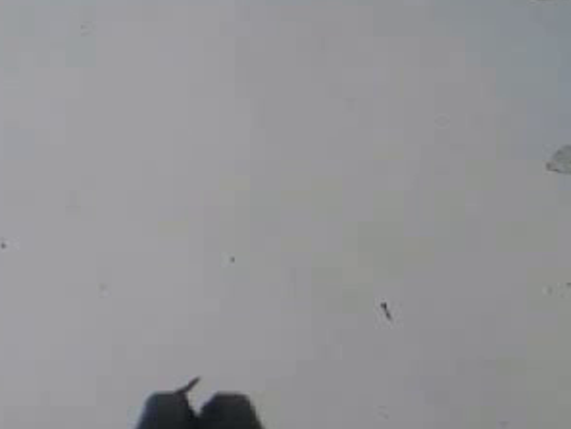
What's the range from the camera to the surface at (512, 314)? around 0.326 m
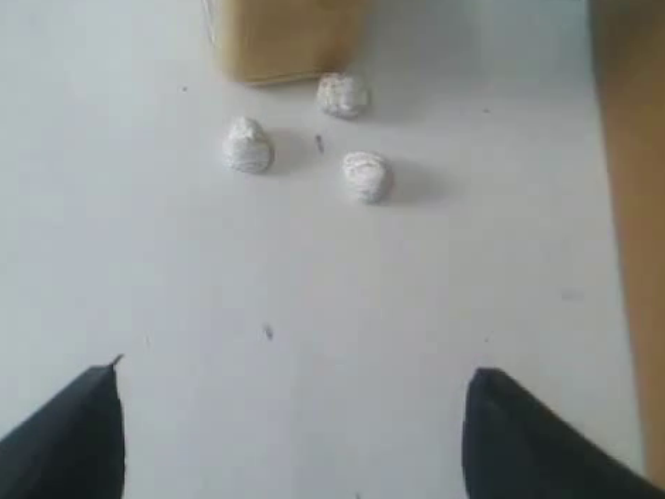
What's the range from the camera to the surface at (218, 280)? around 0.242 m
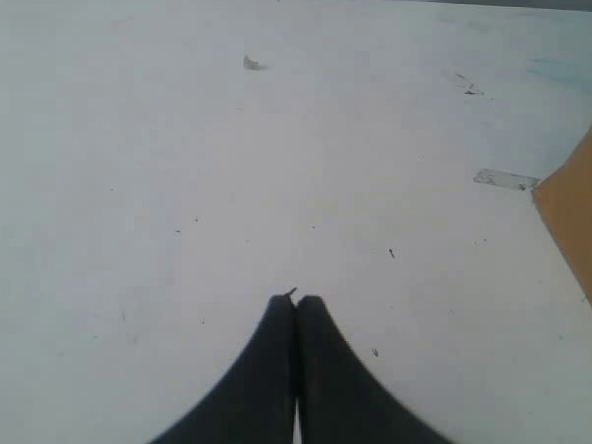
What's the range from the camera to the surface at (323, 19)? around 0.590 m
